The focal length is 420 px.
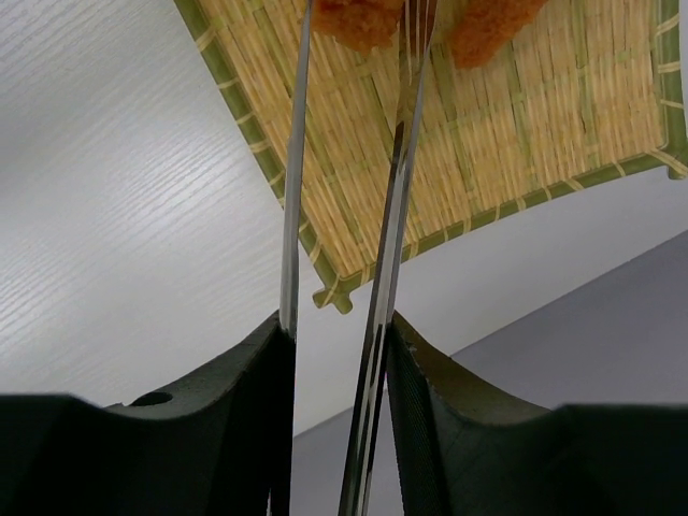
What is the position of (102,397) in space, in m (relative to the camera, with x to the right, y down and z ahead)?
(-0.164, 0.092, 0.284)

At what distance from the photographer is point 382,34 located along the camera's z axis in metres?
0.17

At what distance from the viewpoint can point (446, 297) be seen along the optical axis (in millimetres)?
281

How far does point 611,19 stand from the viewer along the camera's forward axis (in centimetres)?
19.8

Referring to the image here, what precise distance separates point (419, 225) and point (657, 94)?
136mm

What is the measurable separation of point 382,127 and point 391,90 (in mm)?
18

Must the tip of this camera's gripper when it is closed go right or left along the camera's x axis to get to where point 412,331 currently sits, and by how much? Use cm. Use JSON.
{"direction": "right", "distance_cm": 2.4}

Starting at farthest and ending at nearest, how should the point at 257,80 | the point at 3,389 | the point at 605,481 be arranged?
the point at 3,389, the point at 257,80, the point at 605,481

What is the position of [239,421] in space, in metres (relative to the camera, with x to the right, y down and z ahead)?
(-0.019, 0.029, 0.075)

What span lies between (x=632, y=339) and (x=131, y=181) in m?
0.33

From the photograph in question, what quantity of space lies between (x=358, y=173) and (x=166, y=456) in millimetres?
187

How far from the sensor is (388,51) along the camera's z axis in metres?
0.19

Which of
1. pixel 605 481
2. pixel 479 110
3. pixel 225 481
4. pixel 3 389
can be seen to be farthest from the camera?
pixel 3 389

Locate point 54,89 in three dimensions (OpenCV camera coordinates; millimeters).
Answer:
(-128, -76, 184)

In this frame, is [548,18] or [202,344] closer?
[548,18]

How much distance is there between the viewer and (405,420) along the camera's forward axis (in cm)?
9.6

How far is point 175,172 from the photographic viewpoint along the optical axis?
0.21 meters

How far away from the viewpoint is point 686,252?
29.6 centimetres

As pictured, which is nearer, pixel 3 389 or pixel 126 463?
pixel 126 463

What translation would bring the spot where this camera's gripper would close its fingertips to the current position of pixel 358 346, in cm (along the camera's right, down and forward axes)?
(1.4, 3.9, 14.4)

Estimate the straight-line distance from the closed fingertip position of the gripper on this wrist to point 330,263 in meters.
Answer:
0.09

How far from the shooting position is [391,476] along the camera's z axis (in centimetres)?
31.5

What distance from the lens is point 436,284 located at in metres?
0.27

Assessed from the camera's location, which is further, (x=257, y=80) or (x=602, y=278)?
(x=602, y=278)

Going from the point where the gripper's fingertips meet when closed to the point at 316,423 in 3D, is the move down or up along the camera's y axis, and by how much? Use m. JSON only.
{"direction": "down", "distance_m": 0.107}

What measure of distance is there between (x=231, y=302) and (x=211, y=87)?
0.12 metres

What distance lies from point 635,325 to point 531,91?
19.0 centimetres
